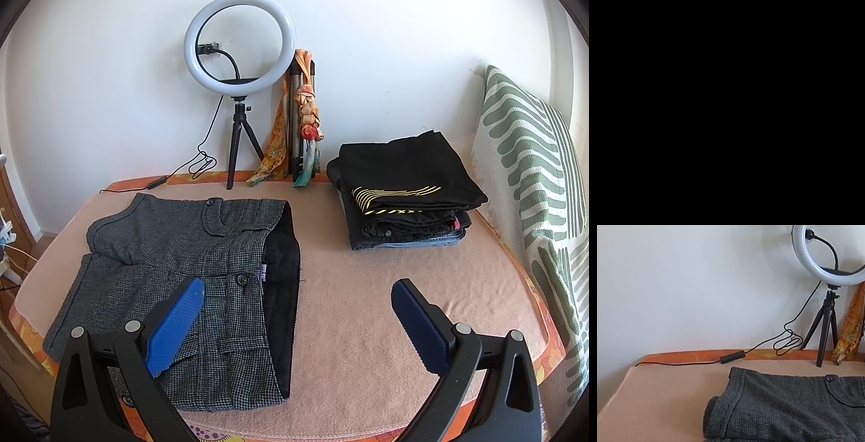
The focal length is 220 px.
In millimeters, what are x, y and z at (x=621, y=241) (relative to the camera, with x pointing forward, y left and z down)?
(583, 331, -300)

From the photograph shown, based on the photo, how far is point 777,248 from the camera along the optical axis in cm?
57.2

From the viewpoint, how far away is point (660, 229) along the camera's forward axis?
0.570 m

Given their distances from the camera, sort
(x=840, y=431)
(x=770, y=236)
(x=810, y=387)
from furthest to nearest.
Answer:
(x=770, y=236), (x=810, y=387), (x=840, y=431)

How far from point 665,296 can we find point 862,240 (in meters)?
0.596

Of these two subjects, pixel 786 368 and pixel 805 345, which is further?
pixel 805 345

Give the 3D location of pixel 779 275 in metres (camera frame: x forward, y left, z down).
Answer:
(0.600, -0.130, -0.166)

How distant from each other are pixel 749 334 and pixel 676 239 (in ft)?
1.170

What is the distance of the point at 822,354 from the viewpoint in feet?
1.844

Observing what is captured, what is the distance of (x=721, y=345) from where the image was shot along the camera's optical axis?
68.7 cm

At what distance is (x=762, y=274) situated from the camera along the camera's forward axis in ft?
1.974

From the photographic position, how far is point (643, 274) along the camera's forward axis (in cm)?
62.1

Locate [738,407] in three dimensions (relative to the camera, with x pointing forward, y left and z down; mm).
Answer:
(345, -13, 118)

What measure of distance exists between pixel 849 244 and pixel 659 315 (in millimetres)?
594

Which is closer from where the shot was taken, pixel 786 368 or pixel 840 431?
pixel 840 431

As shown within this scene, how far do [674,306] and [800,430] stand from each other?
49.9cm

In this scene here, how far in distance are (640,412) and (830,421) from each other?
0.378m

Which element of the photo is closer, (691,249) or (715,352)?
(691,249)

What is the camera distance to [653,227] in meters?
0.569

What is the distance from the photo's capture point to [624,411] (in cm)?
42.9

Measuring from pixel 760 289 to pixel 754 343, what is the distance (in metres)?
0.167

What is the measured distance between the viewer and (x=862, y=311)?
1.869ft

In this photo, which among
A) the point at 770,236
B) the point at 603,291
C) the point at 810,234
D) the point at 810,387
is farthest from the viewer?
the point at 603,291
